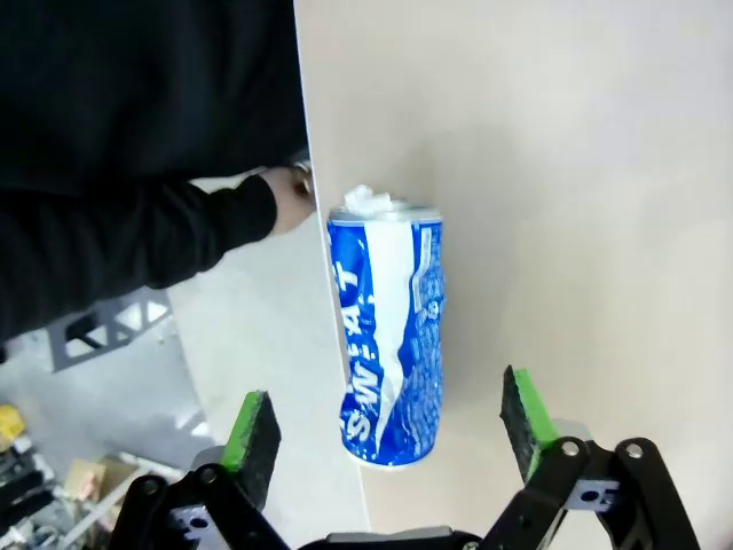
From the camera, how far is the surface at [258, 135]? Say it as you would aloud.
thirty centimetres
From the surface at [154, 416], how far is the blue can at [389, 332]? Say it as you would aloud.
one hundred ninety-two centimetres
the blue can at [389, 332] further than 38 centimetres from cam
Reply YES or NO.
NO
